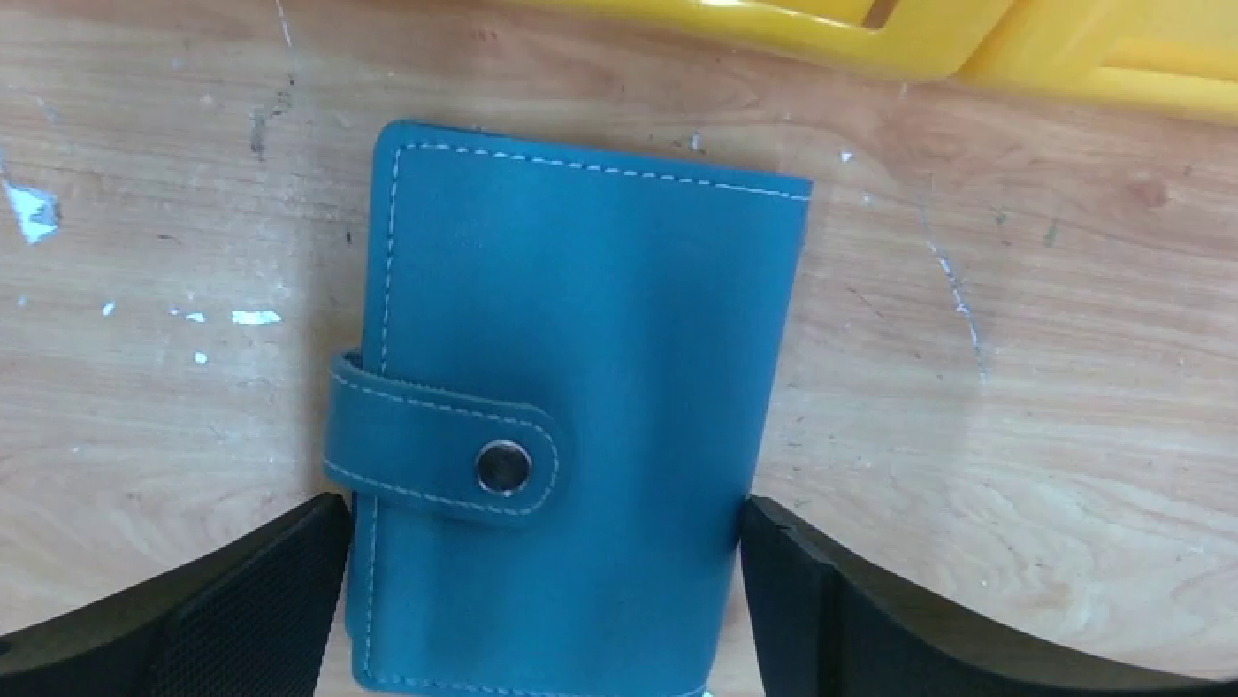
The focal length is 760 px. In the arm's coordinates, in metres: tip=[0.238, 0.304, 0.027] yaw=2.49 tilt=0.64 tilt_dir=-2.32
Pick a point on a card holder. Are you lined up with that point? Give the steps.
Card holder: at (552, 384)
Spot straight below the gripper: (544, 519)
Error right in the picture ≈ 0.002 m
Error up in the picture ≈ 0.029 m
Picture right, in the arm's axes = (cos(yaw), sin(yaw)) = (cos(2.49), sin(2.49)) = (-0.795, 0.606)
Picture up, in the arm's axes = (-sin(yaw), cos(yaw)) = (-0.606, -0.795)
Move = error right · picture right + error up · picture up = 0.002 · (-0.795, 0.606) + 0.029 · (-0.606, -0.795) = (-0.019, -0.022) m
Goal = tip + move = (0.238, 0.304) + (-0.019, -0.022) = (0.219, 0.282) m
Distance to move = √((-0.019)² + (-0.022)²) = 0.029 m
Lined up (within 0.02 m)? 0.029 ≥ 0.02, so no
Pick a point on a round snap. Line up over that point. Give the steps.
Round snap: at (501, 459)
Spot straight below the gripper: (544, 519)
Error right in the picture ≈ -0.007 m
Error up in the picture ≈ 0.017 m
Picture right, in the arm's axes = (cos(yaw), sin(yaw)) = (cos(2.49), sin(2.49)) = (-0.795, 0.606)
Picture up, in the arm's axes = (-sin(yaw), cos(yaw)) = (-0.606, -0.795)
Move = error right · picture right + error up · picture up = -0.007 · (-0.795, 0.606) + 0.017 · (-0.606, -0.795) = (-0.005, -0.018) m
Goal = tip + move = (0.238, 0.304) + (-0.005, -0.018) = (0.233, 0.286) m
Distance to move = √((-0.005)² + (-0.018)²) = 0.019 m
Lined up to begin with (within 0.02 m)? 0.019 < 0.02, so yes
